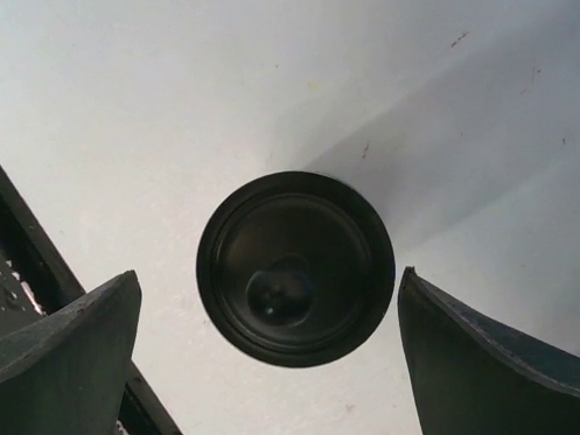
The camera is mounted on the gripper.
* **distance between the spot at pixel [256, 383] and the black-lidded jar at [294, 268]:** 15.0 cm
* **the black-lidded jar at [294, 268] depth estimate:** 14.2 cm
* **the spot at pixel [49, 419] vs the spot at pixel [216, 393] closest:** the spot at pixel [49, 419]
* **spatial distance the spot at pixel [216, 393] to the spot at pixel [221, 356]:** 2.1 cm
